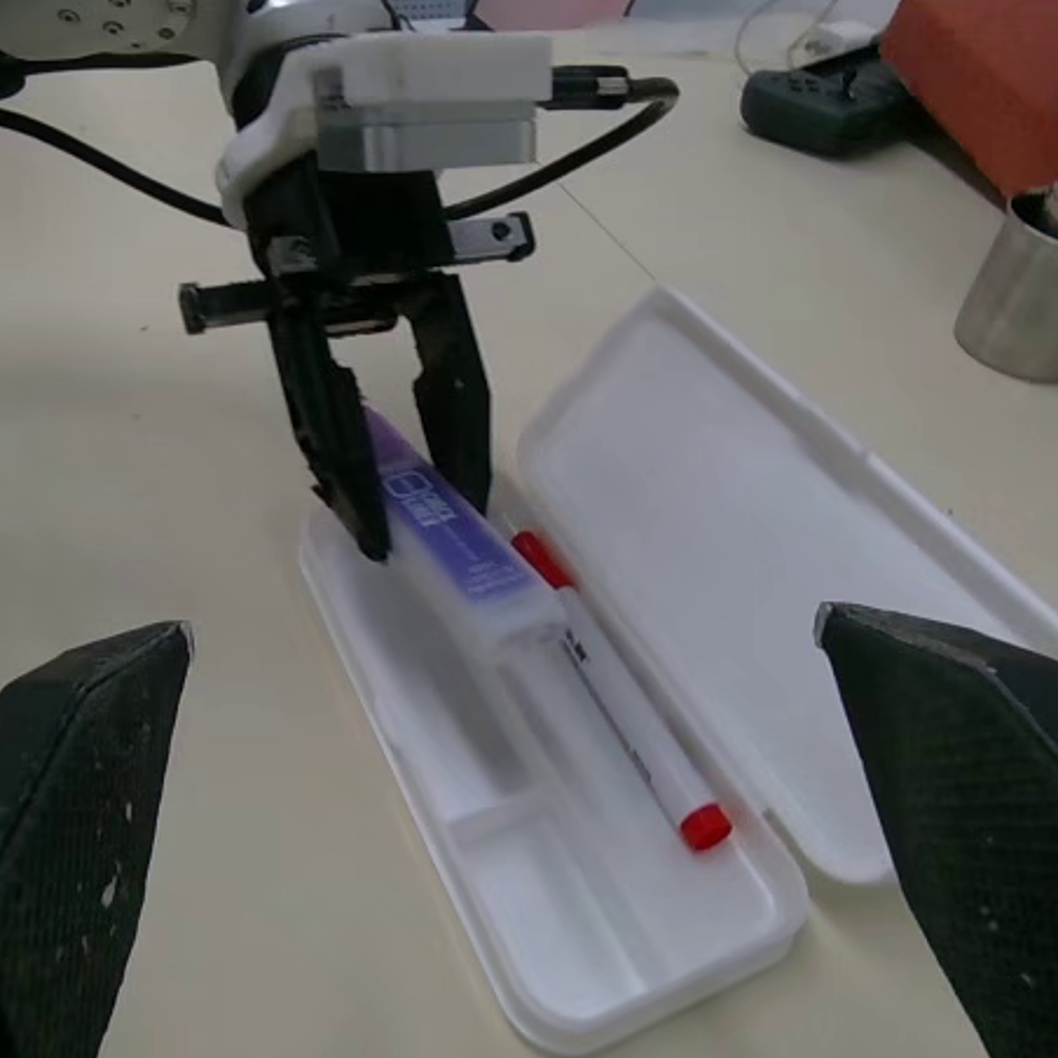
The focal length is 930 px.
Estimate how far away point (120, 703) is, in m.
0.08
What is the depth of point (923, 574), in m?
0.25
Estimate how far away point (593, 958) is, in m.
0.25
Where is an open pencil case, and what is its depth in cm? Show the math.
Position in the image: (801, 558)
Edges: (416, 824), (917, 494)
Apparent size = √((917 − 416)² + (824 − 494)²) = 600 px
Actual size ≈ 17.2 cm
Depth = focal length × actual size / apparent size = 930 × 17.2 / 600 = 26.7 cm
